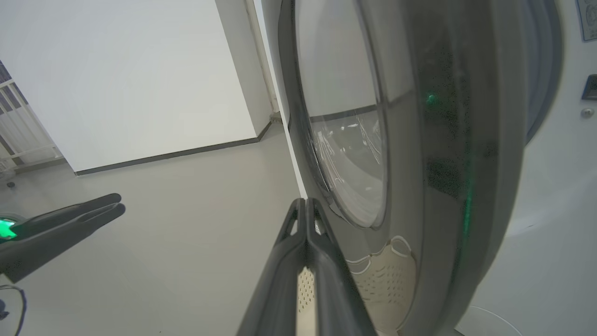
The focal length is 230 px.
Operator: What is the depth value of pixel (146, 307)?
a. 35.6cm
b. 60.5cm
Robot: b
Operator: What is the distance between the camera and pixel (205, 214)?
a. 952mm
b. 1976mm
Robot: a
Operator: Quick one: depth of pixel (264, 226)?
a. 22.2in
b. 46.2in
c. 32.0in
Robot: c
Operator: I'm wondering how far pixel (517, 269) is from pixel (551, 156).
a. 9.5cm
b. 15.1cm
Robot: b
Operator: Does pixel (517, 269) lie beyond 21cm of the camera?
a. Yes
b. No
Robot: a
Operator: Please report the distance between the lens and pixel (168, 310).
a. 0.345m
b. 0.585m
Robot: b
